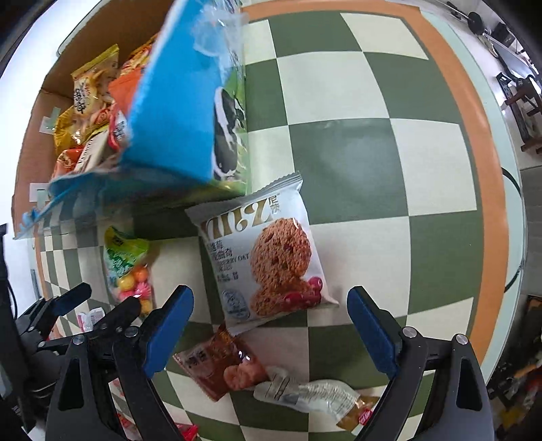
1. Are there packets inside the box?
Yes, there are some packets inside the box.
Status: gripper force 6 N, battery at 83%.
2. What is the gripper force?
6 N
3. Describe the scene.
A robot gripper reaches down over a table with a green and white checked covering. Several snack packets are spread out on it, including one with a cookie picture between the fingers. A blue-sided box holding more packets sits at the upper left.
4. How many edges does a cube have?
A cube has 12 edges.
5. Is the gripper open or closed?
The gripper is open.
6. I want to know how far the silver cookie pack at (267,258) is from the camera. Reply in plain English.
Somewhere near 5.0 inches.
